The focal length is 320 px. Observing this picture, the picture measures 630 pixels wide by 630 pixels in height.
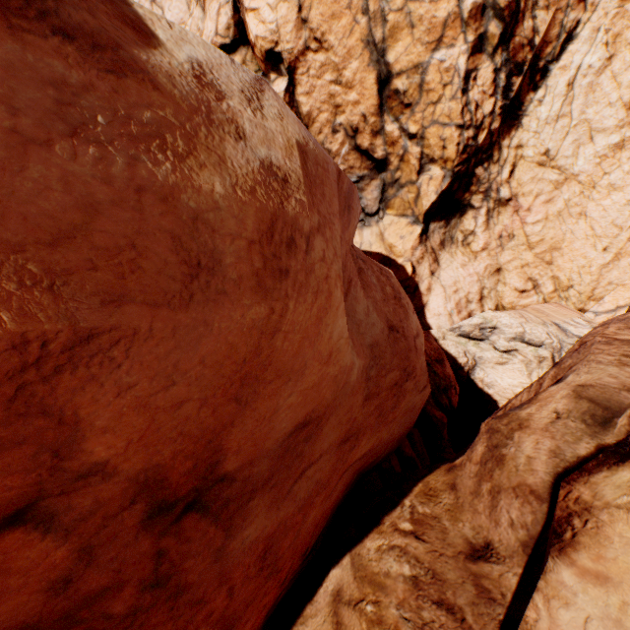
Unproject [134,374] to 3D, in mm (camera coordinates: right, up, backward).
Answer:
(-1004, -331, -1751)

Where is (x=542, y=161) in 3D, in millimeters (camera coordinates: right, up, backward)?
(13949, 9369, -19281)

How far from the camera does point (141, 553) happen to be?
2619 millimetres

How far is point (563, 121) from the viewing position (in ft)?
60.4

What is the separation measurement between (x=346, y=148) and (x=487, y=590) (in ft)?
71.3

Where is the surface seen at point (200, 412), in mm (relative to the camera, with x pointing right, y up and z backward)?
(-854, -729, -2346)

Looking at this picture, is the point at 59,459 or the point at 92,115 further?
the point at 59,459

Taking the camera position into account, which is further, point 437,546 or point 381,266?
point 381,266

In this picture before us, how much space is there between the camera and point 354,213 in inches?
196

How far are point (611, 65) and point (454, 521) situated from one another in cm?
2515

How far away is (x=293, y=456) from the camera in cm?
394

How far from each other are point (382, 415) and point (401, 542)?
197 centimetres

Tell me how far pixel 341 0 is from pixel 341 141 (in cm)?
646

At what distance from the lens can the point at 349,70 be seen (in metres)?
17.8

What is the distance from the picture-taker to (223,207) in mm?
2039

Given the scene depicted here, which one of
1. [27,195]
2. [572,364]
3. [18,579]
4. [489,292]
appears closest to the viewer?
[27,195]

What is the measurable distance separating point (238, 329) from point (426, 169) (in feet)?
66.7

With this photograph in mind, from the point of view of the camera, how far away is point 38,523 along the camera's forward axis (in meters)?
1.80

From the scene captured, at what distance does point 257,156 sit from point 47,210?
1605mm

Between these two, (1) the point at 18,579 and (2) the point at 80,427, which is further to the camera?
(1) the point at 18,579

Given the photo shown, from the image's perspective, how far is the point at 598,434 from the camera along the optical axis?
5.36 m

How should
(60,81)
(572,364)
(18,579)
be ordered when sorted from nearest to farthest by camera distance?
1. (60,81)
2. (18,579)
3. (572,364)

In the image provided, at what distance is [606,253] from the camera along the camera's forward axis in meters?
19.5
